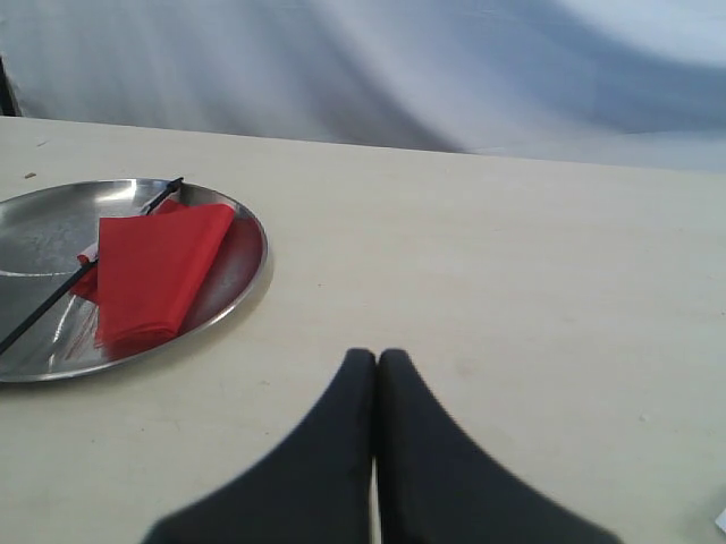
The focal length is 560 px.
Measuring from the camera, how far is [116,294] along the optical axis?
1.213 feet

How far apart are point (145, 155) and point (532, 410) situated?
481 mm

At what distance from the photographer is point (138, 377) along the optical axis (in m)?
0.34

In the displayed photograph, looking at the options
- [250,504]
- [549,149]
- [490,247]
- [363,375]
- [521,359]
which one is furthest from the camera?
[549,149]

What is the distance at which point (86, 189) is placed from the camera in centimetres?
49.8

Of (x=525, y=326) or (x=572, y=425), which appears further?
(x=525, y=326)

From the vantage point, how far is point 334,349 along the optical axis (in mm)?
368

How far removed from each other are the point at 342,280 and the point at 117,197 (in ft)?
0.75

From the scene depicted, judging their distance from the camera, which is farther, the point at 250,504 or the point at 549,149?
the point at 549,149

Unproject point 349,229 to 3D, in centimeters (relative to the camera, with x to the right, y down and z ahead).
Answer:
(-1.0, -1.8, 49.0)

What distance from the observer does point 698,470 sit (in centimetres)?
30.2

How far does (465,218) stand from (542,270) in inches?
3.71

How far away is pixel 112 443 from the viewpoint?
1.006ft

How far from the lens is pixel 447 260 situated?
454 mm

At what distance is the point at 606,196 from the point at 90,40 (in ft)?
2.21

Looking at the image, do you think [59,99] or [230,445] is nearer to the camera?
[230,445]

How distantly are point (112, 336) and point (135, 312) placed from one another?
2.0 centimetres

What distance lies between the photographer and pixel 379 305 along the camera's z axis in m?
0.41

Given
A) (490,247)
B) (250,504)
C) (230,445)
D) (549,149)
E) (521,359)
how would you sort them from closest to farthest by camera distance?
(250,504)
(230,445)
(521,359)
(490,247)
(549,149)

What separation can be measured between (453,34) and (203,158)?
333 millimetres

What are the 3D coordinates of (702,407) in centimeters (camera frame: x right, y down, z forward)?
(20.3, 9.4, 33.5)

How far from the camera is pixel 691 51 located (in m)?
0.67

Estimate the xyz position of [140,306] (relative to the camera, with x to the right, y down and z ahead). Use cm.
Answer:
(-14.2, 3.7, 36.0)
